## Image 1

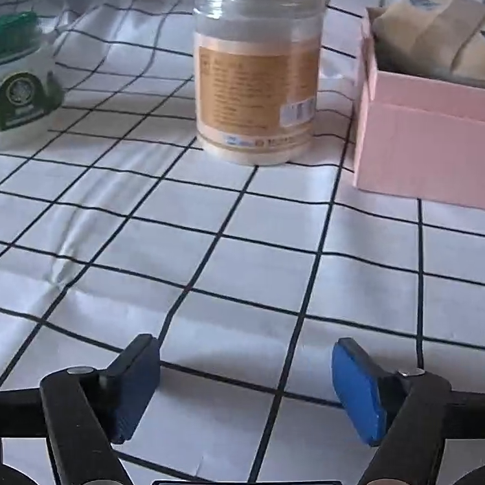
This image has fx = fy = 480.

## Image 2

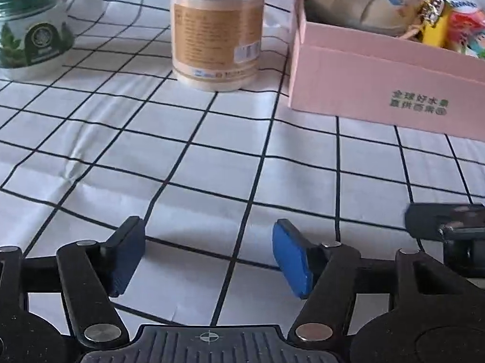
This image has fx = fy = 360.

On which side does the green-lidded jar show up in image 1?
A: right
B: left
B: left
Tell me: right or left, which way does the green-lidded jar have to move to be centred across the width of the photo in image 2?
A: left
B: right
B: right
